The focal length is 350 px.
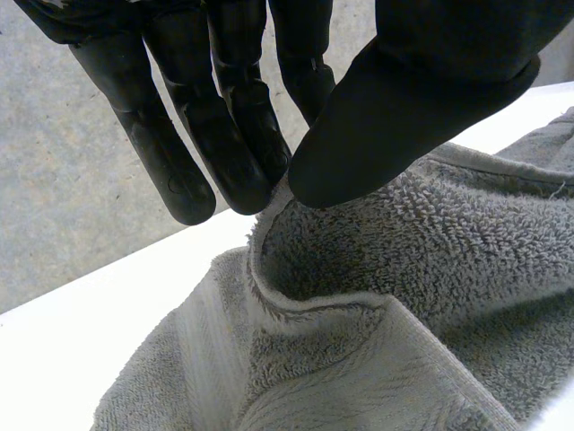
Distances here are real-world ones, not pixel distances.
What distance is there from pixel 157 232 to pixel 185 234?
0.054 metres

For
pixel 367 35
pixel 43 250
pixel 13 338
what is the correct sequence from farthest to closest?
pixel 367 35 → pixel 43 250 → pixel 13 338

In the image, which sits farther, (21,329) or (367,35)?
(367,35)

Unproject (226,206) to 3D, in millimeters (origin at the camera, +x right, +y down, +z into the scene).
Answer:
(-118, -22, 676)

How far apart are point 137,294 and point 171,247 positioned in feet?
0.436

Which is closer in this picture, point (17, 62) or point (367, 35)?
point (17, 62)

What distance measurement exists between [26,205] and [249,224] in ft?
1.155

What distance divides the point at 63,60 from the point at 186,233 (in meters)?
0.330

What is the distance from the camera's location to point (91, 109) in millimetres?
564

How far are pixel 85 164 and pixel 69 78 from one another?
13.4cm

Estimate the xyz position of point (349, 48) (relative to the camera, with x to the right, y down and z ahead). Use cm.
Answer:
(12.9, -35.5, 73.4)

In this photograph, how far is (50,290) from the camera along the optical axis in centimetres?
57.9

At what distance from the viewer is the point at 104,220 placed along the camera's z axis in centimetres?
59.9

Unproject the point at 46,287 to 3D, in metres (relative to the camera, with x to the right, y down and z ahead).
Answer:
(-0.400, 0.115, 0.578)

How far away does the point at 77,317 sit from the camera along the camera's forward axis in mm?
454

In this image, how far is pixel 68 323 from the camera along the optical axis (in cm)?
44.3

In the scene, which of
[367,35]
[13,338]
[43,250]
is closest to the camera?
[13,338]

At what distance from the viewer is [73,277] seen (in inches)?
23.28

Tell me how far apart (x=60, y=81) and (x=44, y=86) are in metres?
0.024

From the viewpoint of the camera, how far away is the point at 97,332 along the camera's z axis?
0.402m

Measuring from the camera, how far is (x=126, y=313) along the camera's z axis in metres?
0.430

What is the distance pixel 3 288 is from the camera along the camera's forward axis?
21.85 inches

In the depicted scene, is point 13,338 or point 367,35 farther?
point 367,35
